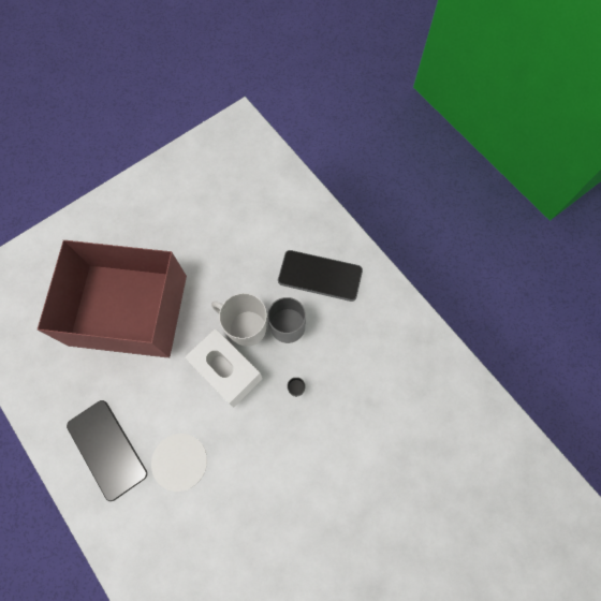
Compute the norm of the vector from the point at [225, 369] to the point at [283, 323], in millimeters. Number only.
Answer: 131
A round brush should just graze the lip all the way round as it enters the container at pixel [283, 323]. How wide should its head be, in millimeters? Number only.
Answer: 61
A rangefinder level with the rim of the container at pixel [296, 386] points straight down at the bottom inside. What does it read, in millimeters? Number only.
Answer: 21
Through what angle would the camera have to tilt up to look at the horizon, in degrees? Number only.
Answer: 72
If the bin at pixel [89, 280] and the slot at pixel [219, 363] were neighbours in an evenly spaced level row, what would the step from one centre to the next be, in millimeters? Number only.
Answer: 213
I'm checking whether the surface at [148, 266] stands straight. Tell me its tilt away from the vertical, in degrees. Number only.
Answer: 0
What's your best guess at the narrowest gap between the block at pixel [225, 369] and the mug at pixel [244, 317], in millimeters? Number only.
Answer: 6
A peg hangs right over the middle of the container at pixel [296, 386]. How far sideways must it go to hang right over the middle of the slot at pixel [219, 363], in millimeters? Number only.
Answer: 130
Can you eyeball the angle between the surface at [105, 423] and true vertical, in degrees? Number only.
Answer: 90
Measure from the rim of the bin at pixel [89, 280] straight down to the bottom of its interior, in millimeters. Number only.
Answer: 111
